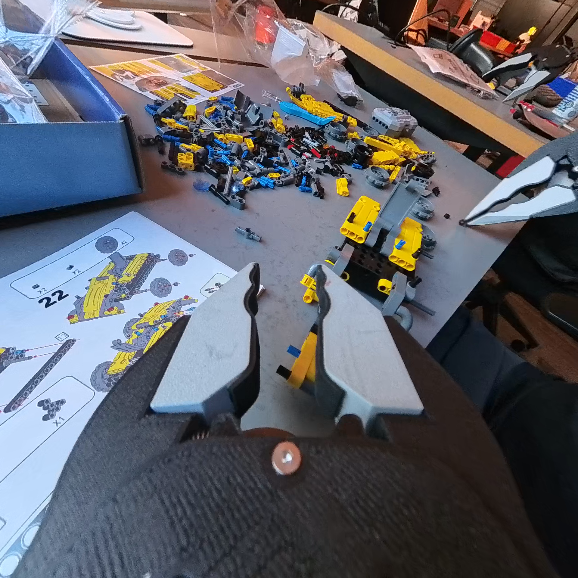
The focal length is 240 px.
- point [566, 495] distance from viewpoint: 0.176 metres
- range to point [373, 59]: 0.607 metres
- closer to viewer point [561, 351] vs point [502, 5]: point [561, 351]
- farther of point [360, 314] and point [508, 4]: point [508, 4]
- point [44, 460] distance from viewpoint: 0.100 metres
- Distance (point [44, 460], point [508, 4]): 7.390 metres
